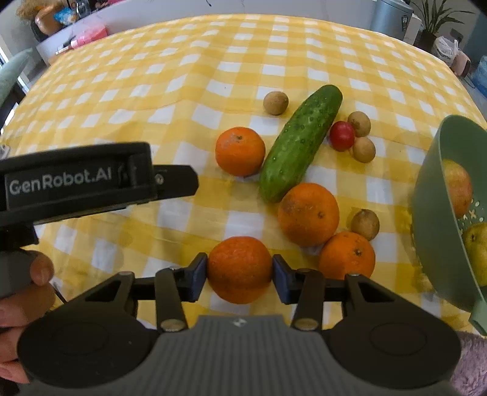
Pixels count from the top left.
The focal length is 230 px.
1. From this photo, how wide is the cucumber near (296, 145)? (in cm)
Roughly 3.5cm
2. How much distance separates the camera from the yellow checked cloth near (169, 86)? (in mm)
Roughly 262mm
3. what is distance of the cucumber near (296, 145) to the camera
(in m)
Roughly 0.173m
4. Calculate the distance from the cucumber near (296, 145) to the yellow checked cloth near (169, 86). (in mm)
Roughly 197mm
